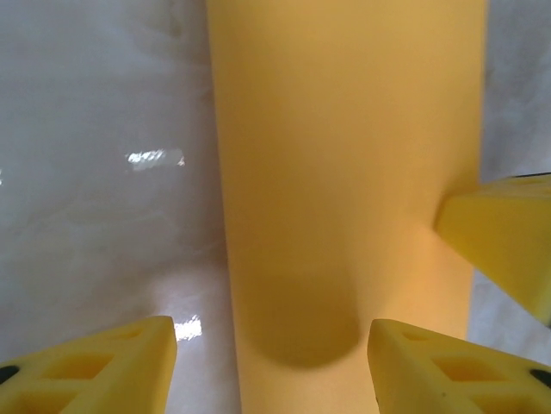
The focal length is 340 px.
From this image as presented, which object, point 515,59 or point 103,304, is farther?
point 515,59

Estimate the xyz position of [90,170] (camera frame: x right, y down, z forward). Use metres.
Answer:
(-0.046, -0.010, 0.086)

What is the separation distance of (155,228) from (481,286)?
0.629 feet

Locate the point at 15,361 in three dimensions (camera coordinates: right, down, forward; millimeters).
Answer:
(-50, 30, 65)

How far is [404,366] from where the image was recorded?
7.0 centimetres

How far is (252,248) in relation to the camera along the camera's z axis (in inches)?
3.95

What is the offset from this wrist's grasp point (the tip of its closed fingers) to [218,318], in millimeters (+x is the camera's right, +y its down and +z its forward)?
(-18, 2, 20)

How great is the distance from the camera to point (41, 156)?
80 millimetres

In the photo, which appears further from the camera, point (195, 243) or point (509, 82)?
point (509, 82)

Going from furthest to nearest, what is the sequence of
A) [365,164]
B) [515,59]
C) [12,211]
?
[515,59]
[365,164]
[12,211]

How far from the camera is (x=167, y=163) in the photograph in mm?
95

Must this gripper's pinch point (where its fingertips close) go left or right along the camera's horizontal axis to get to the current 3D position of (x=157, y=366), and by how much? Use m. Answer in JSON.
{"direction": "left", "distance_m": 0.027}

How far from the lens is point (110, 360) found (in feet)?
0.225

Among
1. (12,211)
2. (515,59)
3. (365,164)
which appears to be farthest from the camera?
(515,59)

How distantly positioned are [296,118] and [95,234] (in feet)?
0.204

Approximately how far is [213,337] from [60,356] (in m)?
0.053

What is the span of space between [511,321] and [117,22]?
0.277m

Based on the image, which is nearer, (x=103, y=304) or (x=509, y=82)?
(x=103, y=304)

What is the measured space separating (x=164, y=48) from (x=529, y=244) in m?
0.101

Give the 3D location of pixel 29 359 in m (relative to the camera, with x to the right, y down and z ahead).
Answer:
(-0.048, 0.030, 0.066)

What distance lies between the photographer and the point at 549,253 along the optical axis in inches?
2.85

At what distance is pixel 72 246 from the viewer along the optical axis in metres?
0.087

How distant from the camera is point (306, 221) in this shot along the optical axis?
97 millimetres

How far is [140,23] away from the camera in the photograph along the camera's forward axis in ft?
0.280

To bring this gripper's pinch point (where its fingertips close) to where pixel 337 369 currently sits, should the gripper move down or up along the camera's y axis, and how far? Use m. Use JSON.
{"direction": "down", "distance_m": 0.017}

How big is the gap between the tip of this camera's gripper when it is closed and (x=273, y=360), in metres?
0.019

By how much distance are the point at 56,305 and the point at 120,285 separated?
0.052 ft
